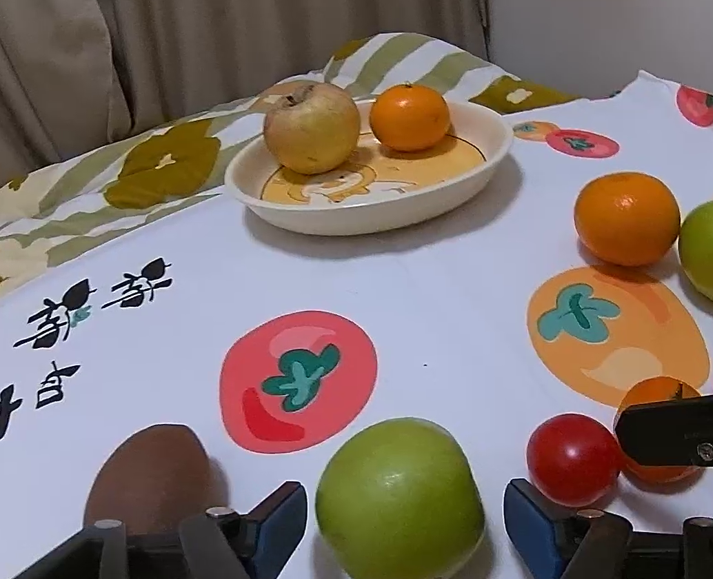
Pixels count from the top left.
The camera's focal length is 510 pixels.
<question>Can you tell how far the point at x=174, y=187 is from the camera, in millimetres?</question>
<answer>902</answer>
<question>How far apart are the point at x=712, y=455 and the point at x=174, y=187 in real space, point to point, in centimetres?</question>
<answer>93.9</answer>
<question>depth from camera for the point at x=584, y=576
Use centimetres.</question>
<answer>6.8</answer>
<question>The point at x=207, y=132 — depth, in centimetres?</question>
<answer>95.2</answer>
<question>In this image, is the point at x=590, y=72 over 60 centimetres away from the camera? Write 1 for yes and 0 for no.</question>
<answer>1</answer>
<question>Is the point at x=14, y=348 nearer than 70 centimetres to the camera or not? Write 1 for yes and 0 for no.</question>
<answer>1</answer>
